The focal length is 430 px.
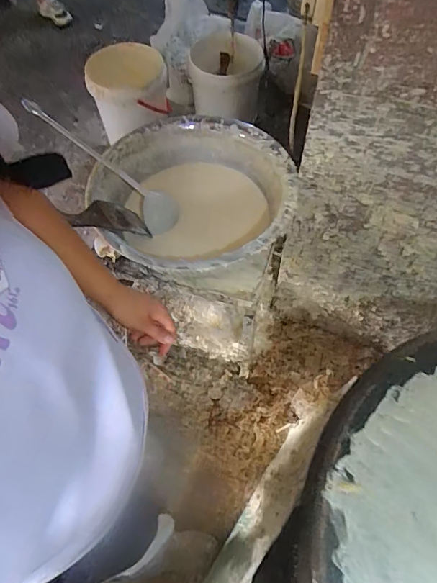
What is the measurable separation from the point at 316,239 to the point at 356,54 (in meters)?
0.42

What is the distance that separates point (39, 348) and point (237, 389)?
1032 mm

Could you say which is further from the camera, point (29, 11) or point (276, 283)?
point (29, 11)

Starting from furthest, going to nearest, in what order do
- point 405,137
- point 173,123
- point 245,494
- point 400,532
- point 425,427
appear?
point 245,494
point 173,123
point 405,137
point 425,427
point 400,532

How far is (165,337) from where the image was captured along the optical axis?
22.50 inches

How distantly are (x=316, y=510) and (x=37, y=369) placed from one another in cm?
39.2

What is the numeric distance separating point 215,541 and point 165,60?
1.69m

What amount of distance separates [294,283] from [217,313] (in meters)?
0.23

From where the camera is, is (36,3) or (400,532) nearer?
(400,532)

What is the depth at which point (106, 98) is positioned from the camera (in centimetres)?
146.5

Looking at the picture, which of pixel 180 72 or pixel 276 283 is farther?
pixel 180 72

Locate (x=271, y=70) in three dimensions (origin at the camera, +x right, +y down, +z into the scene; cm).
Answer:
(21.1, -87.9, 168.8)

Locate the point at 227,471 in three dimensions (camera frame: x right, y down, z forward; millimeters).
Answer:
(26, 503, 1186)

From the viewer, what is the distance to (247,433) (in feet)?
3.99

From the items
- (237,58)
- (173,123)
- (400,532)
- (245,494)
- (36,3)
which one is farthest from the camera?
(36,3)

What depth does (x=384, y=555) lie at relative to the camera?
1.558 feet

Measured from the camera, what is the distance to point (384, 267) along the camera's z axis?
0.96 m

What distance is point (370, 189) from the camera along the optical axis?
811 mm

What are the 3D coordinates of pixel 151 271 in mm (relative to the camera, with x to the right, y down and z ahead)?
(-143, -42, 906)

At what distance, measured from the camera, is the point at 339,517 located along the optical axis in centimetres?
49.5

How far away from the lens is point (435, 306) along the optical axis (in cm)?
99.5

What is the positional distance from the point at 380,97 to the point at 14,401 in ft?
2.20

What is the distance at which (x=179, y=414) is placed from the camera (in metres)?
1.28
